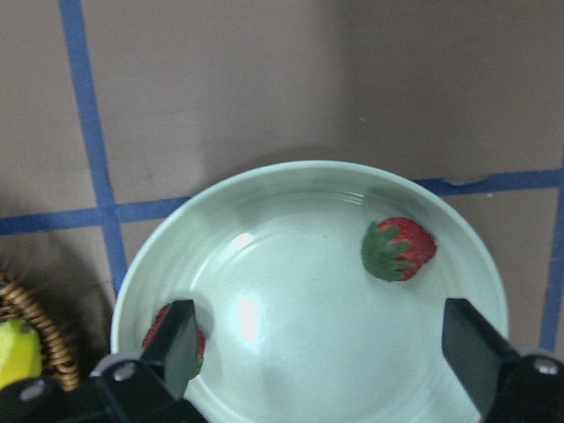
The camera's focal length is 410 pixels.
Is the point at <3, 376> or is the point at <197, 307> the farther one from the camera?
The point at <197, 307>.

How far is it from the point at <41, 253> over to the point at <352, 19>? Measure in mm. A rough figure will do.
197 mm.

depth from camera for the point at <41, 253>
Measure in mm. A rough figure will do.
218 mm.

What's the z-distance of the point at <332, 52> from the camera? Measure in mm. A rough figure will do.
192 mm.

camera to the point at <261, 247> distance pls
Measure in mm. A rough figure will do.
212 mm.

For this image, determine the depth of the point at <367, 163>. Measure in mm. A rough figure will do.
206 mm.

